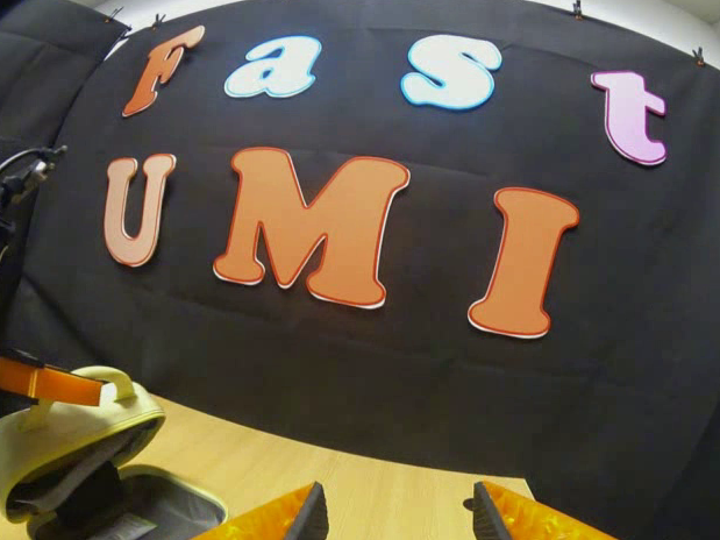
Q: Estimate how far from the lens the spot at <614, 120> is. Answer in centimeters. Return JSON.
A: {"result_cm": 57}
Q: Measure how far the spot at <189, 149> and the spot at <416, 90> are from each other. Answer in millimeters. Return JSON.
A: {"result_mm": 519}
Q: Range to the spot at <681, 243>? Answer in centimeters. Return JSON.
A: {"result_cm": 55}
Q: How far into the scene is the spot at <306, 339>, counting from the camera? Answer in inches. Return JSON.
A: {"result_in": 29}
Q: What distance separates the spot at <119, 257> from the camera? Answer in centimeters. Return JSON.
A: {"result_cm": 82}
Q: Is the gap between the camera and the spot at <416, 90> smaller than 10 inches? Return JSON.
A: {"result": false}
